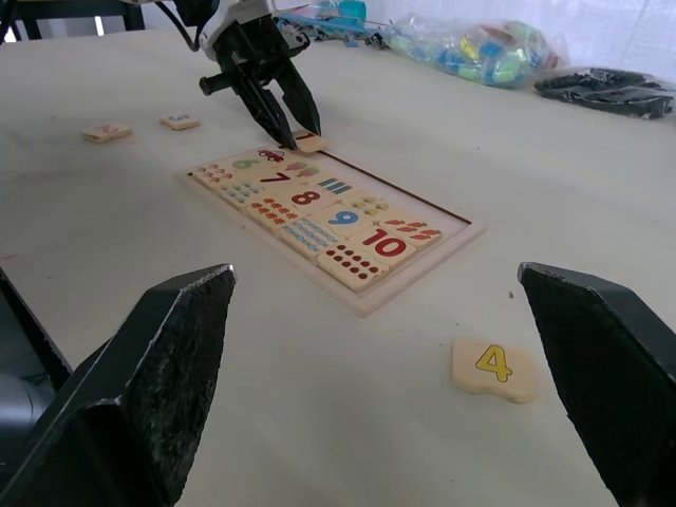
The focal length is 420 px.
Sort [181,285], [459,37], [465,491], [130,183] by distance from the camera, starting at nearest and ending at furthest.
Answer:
[181,285] < [465,491] < [130,183] < [459,37]

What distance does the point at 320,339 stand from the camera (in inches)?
8.15

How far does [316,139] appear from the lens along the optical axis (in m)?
0.40

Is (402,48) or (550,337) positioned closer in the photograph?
(550,337)

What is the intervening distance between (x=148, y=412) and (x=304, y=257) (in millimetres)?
198

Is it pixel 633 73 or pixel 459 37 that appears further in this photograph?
pixel 459 37

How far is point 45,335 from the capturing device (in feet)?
0.65

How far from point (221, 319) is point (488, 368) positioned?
15.2 cm

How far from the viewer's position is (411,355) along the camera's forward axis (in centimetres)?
20.3

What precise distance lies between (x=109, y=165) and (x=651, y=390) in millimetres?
374

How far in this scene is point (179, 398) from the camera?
7.0 cm

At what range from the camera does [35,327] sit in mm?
206

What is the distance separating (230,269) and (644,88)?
749mm

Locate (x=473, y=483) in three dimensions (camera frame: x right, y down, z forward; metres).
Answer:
(0.053, 0.088, 0.154)

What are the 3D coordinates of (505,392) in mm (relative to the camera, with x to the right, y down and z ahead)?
(80, 66, 189)

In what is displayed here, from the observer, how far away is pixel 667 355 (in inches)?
2.40

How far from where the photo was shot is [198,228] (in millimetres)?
273

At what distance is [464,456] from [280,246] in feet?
0.52

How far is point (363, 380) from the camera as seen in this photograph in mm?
189

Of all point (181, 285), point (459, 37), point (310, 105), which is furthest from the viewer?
point (459, 37)

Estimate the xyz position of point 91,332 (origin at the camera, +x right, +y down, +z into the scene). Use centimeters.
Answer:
(-11.7, 3.9, 19.8)

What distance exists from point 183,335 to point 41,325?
0.17 meters

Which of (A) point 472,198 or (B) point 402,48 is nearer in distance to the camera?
(A) point 472,198
